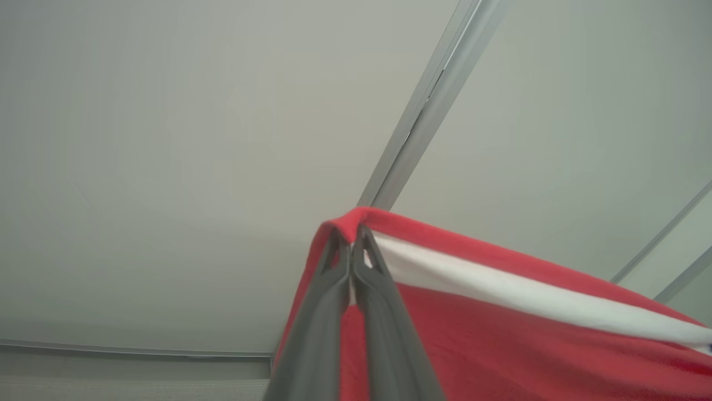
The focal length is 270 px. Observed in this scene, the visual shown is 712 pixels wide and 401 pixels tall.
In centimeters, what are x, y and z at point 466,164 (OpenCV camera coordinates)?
(19.7, -5.1, 47.6)

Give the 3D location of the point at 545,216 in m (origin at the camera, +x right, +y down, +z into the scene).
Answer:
(0.423, 0.050, 0.596)

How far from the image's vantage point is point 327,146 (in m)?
0.394

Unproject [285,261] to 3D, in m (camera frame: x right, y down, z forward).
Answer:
(-0.119, 0.117, 0.479)

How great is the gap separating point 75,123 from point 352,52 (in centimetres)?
35.5

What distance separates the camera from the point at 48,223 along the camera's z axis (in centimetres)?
34.8

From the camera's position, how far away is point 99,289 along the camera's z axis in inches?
16.48

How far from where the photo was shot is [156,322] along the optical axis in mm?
484

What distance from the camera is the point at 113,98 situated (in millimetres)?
322

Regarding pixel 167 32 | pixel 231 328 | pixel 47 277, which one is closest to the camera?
pixel 167 32

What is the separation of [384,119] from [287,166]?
155 mm

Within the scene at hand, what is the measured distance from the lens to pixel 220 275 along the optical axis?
18.18 inches

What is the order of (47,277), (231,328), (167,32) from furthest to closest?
(231,328)
(47,277)
(167,32)

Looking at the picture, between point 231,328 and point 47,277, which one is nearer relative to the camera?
point 47,277

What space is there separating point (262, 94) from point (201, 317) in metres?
0.416

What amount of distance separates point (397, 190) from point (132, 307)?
48.8 centimetres

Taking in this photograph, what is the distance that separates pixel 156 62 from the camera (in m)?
0.314

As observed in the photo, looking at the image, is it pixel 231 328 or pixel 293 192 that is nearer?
pixel 293 192

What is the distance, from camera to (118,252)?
0.395 metres

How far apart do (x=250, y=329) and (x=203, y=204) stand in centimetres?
30.5

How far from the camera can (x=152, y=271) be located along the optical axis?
0.426m

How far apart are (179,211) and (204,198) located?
0.041 meters

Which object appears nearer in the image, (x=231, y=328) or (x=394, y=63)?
(x=394, y=63)
